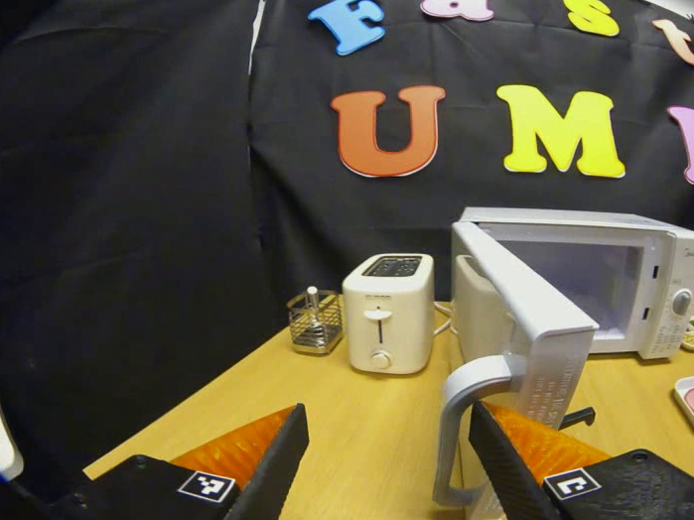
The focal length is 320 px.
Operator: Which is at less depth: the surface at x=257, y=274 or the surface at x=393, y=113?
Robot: The surface at x=393, y=113
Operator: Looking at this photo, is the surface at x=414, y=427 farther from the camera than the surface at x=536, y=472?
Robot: Yes
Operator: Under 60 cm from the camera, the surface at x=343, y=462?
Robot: Yes
